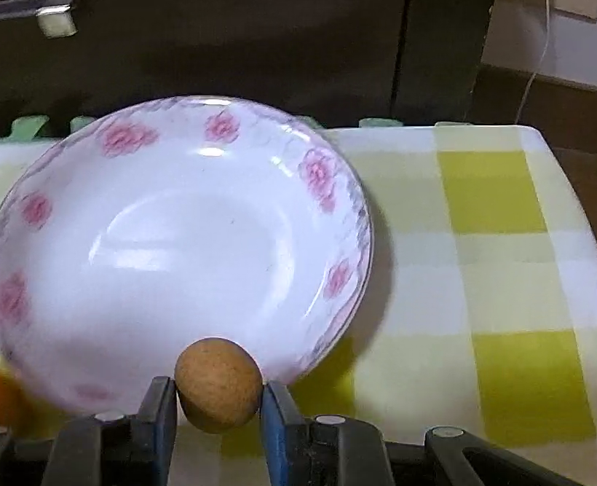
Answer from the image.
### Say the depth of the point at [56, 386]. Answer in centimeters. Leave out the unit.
20.0

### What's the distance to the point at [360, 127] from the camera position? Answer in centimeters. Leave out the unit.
32.7

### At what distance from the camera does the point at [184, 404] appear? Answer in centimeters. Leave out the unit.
13.7

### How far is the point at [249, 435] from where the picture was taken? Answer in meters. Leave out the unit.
0.218

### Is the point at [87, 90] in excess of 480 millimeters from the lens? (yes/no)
No.

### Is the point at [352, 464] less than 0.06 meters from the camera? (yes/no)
No.

